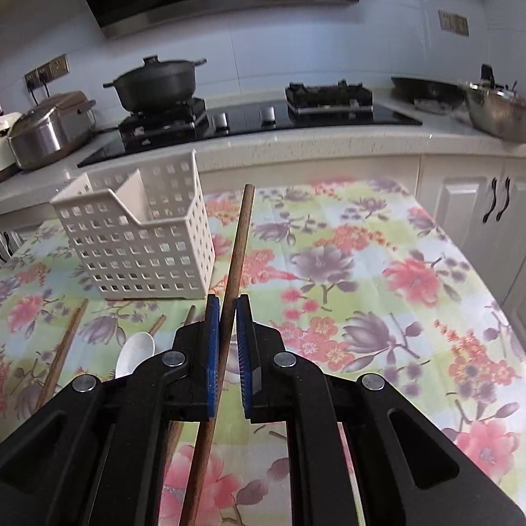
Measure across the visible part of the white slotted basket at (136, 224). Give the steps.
Real span ≈ 15.9 cm
Edges: (120, 167), (146, 298)
Span in pixels = √((146 - 120)² + (298 - 167)²) = 134 px
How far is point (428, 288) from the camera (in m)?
0.26
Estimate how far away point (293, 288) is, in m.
0.31
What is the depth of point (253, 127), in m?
0.57
